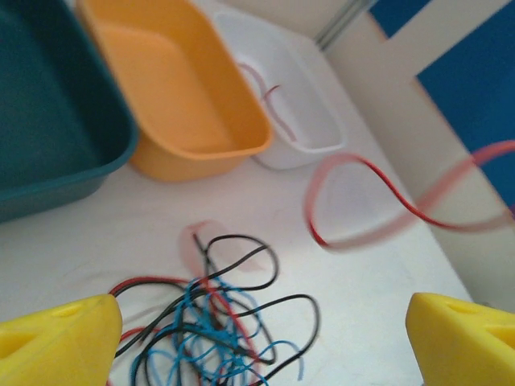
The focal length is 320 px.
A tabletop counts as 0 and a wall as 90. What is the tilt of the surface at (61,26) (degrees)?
84

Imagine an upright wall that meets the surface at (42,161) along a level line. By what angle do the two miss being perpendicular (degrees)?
1

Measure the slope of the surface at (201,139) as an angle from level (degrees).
0

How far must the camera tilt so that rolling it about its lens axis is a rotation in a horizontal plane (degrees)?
49

